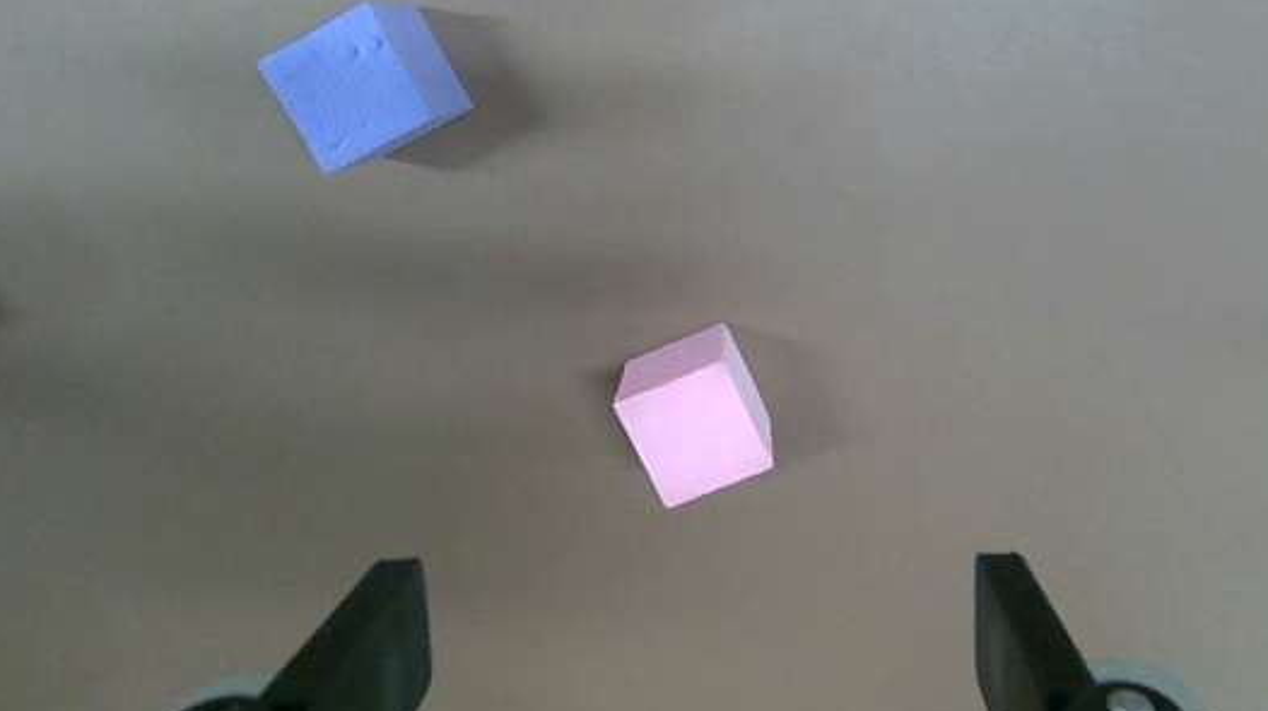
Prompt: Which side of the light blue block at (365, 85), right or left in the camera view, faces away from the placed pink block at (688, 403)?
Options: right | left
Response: left

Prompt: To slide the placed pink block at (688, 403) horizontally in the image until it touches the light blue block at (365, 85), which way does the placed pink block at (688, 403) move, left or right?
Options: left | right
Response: left

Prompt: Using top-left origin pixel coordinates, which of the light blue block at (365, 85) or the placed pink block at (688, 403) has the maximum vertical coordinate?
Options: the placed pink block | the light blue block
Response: the placed pink block

